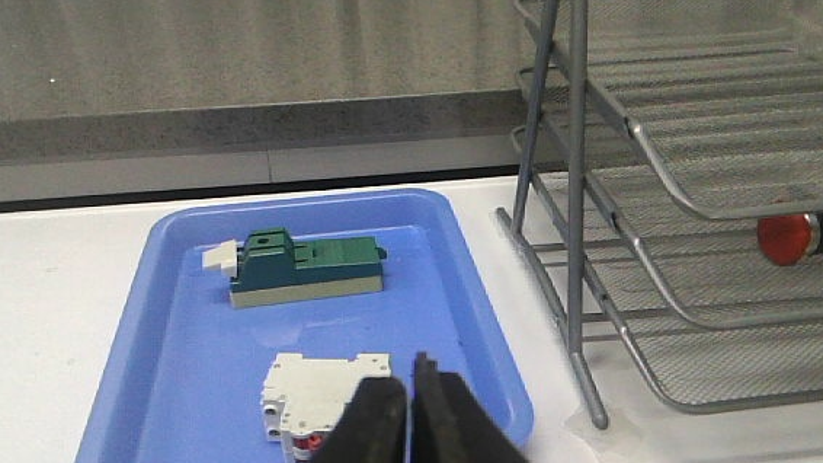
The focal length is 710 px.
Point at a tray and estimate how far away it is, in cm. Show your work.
Pixel: (159, 420)
Opposite edges: (106, 366), (493, 311)
Size in the image = sqrt((493 - 106)^2 + (366 - 311)^2) = 391 px
True size ≈ 25.8 cm
Depth = focal length * true size / size in the image = 710 * 25.8 / 391 = 46.8 cm
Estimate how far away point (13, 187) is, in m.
0.692
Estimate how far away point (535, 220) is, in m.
0.650
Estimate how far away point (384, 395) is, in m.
0.102
